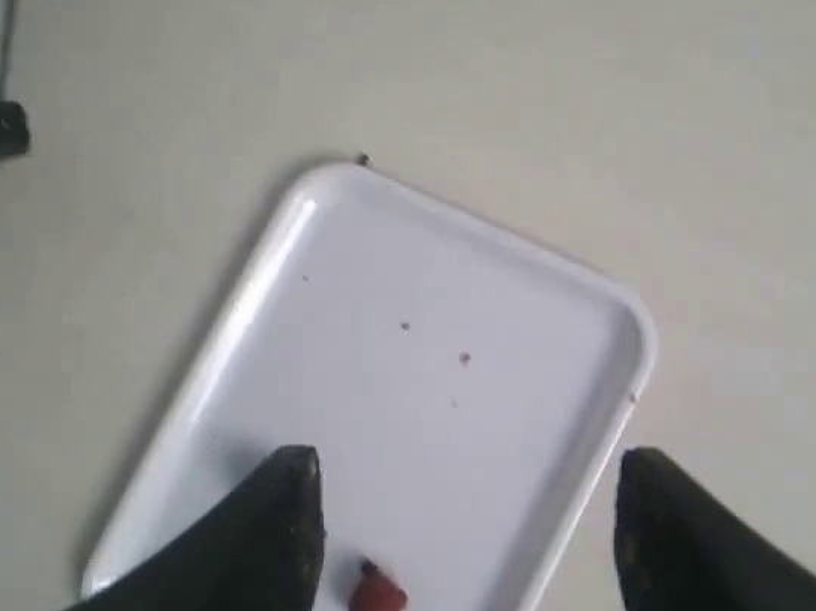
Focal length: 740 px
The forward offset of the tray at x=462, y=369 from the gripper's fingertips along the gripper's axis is 0.207 meters.
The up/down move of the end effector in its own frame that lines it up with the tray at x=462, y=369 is 0.080 meters down.
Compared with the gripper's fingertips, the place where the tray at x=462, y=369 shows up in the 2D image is higher.
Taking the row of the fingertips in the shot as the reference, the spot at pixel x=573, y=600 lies below it.
